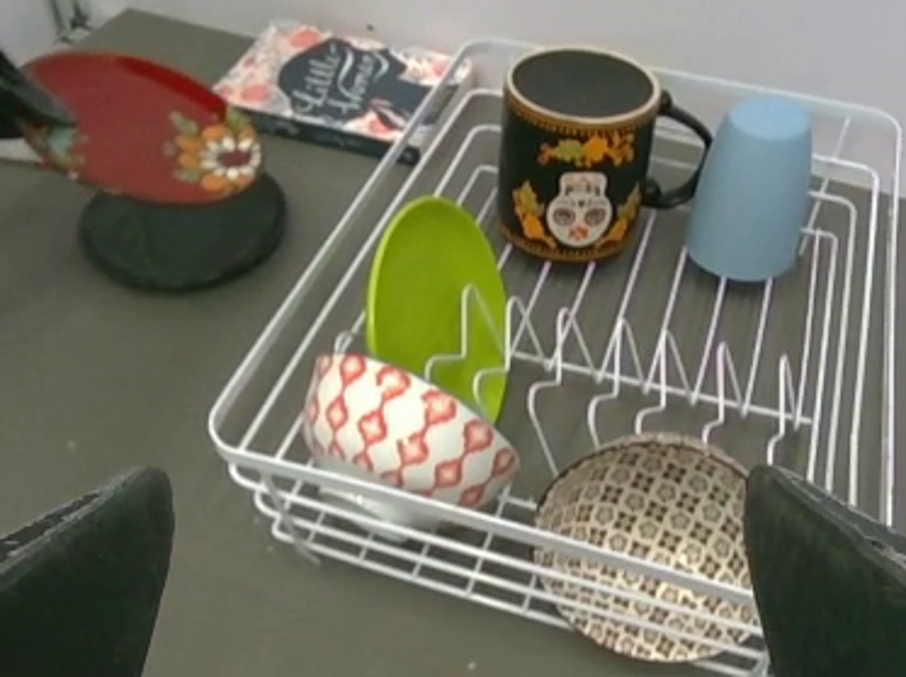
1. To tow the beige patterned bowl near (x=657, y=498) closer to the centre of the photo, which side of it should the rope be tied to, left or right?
left
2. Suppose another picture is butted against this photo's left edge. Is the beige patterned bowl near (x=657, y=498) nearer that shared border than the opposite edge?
no
